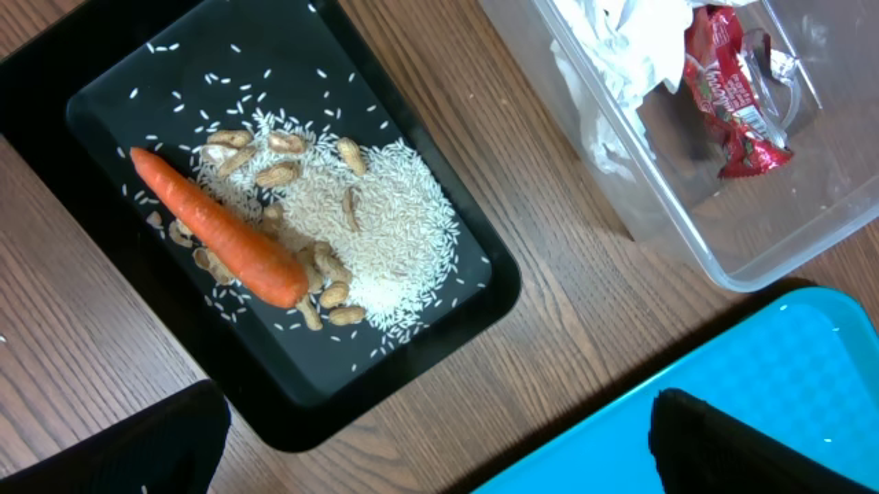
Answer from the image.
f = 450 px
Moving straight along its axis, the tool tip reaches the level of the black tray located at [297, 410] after 0.15m.
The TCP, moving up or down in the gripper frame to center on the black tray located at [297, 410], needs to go 0.16m down.
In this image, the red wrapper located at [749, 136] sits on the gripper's right.
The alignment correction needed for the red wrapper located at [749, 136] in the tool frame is 0.17m to the right and 0.02m up.
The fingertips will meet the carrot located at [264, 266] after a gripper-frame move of 0.10m to the left, 0.05m down and 0.16m forward.
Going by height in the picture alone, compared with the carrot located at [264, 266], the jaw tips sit lower.
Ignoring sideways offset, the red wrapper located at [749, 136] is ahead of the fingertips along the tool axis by 0.18m.
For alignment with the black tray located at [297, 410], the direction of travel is left.
